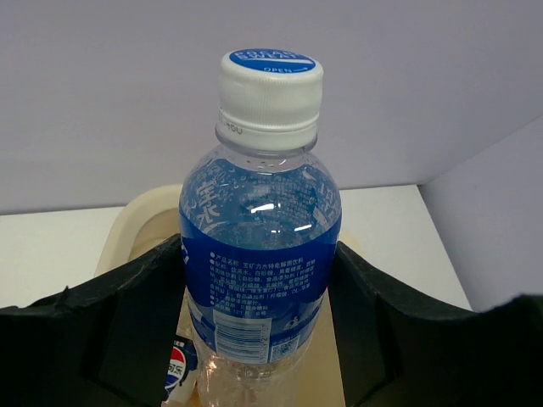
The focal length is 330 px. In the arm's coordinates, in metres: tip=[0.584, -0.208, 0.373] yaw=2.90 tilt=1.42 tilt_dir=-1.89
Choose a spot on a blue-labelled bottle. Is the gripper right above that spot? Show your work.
Blue-labelled bottle: at (260, 203)
Going straight down, the gripper lands at: (257, 243)
Gap right in the picture ≈ -0.016 m
Gap up in the picture ≈ -0.006 m (measured in the arm's xy plane; from this camera angle, the point appears above the landing spot)
Picture right, in the arm's axes = (cos(yaw), sin(yaw)) = (cos(2.90), sin(2.90)) = (-0.971, 0.239)
Picture up, in the arm's axes = (-sin(yaw), cos(yaw)) = (-0.239, -0.971)
Move = gap right * picture right + gap up * picture up = -0.016 * (-0.971, 0.239) + (-0.006) * (-0.239, -0.971) = (0.017, 0.002) m
Goal = tip + move = (0.584, -0.208) + (0.017, 0.002) = (0.601, -0.206) m
Length of the move = sqrt(0.017^2 + 0.002^2) = 0.017 m
Lined up (within 0.02 m)? 0.017 < 0.02, so yes
